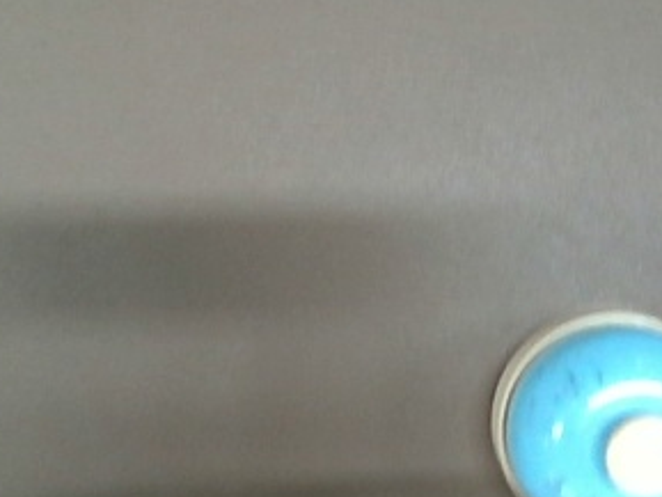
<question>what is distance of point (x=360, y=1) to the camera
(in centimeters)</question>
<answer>It's 24.9 cm away.</answer>
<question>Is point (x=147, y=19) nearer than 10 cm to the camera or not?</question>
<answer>no</answer>
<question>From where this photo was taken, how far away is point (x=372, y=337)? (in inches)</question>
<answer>Roughly 9.8 in.</answer>
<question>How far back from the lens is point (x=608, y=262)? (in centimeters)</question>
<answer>24.4 cm.</answer>
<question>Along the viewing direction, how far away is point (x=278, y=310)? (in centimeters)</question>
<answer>The depth is 25.2 cm.</answer>
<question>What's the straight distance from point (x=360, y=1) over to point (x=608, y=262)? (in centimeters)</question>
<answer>roughly 10.0 cm</answer>
